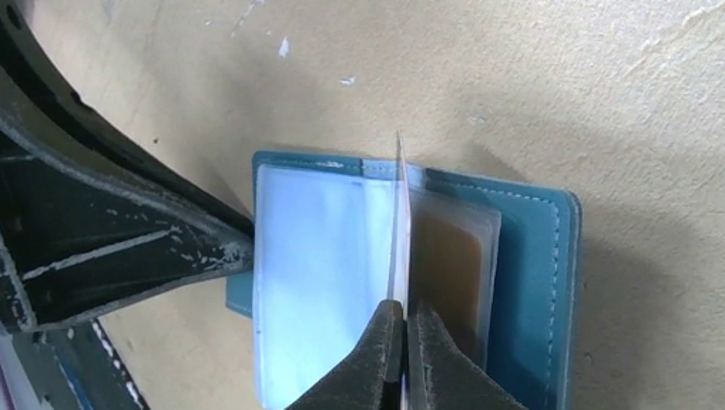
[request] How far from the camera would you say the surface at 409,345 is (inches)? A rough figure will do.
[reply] The camera is 5 in from the surface at 409,345.
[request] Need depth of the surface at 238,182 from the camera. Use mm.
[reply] Close to 265 mm.
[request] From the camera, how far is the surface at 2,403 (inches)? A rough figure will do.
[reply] Looks like 21 in.
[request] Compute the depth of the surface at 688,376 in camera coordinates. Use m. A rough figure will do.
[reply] Approximately 0.14 m.
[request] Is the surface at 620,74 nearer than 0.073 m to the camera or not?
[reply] No
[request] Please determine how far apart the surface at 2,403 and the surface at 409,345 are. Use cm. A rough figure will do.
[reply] Roughly 55 cm in a straight line.
